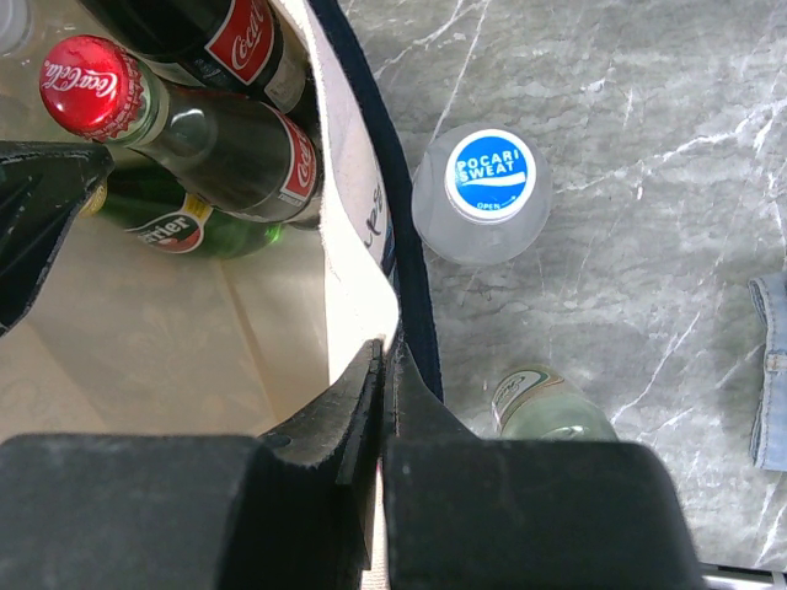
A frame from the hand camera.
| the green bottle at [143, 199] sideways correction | Left by 12 centimeters |
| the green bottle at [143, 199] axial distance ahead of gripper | 10 centimeters |
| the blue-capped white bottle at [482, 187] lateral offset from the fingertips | Right by 3 centimeters |
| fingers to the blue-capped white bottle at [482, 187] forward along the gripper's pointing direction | 5 centimeters |
